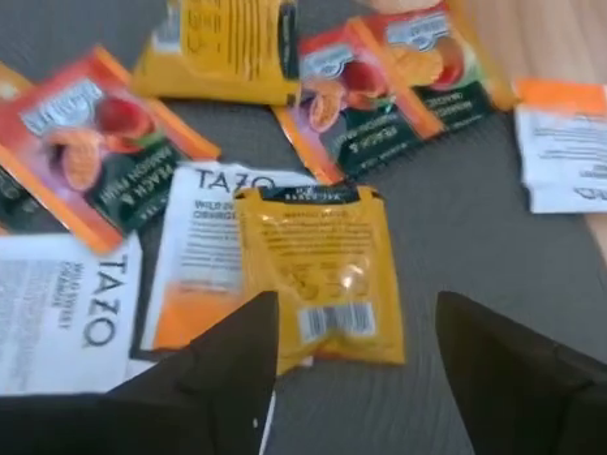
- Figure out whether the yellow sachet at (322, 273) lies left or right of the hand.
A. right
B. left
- B
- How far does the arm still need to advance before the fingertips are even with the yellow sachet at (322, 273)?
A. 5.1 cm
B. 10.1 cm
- A
